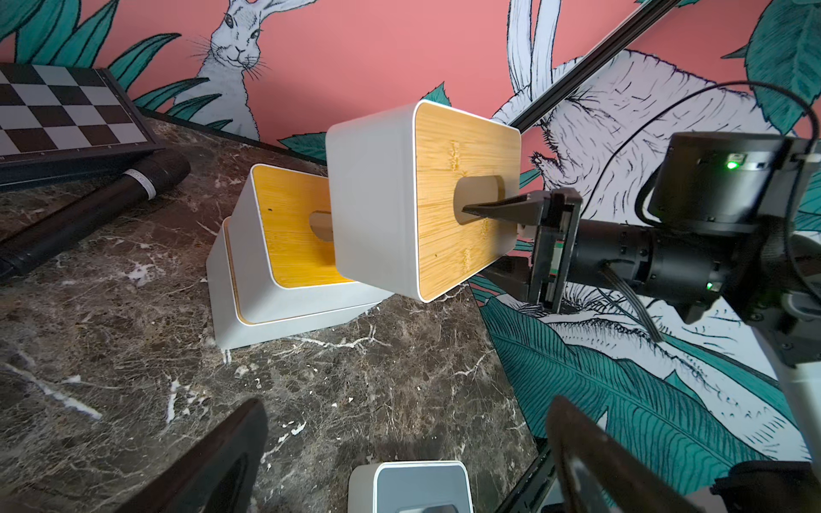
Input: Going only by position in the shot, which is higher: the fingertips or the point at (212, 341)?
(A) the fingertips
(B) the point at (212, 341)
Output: B
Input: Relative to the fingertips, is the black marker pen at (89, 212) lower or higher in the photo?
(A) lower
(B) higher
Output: B
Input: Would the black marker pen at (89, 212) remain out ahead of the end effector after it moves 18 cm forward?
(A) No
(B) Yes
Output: B
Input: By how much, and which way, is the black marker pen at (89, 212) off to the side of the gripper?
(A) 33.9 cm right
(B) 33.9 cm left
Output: B
